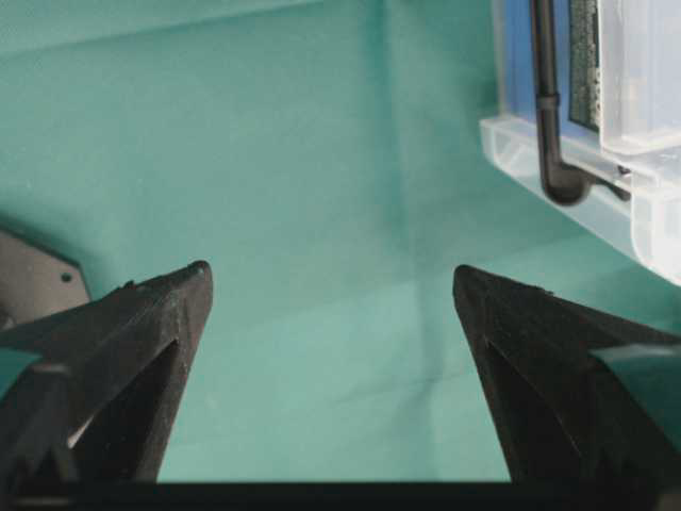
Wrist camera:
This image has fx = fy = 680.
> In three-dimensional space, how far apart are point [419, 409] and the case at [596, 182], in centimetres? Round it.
around 23 cm
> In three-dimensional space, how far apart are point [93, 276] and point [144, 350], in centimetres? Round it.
around 28 cm
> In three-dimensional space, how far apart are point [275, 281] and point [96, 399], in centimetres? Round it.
around 30 cm
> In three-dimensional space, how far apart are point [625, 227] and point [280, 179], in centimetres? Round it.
around 19 cm
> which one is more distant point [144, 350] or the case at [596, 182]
the case at [596, 182]
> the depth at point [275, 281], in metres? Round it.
around 0.40 m
